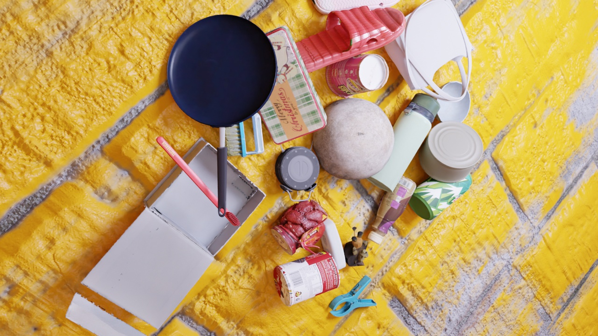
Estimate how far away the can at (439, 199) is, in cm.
103.8
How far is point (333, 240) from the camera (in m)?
0.931
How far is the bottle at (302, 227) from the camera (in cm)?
88.8
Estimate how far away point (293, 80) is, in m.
0.791
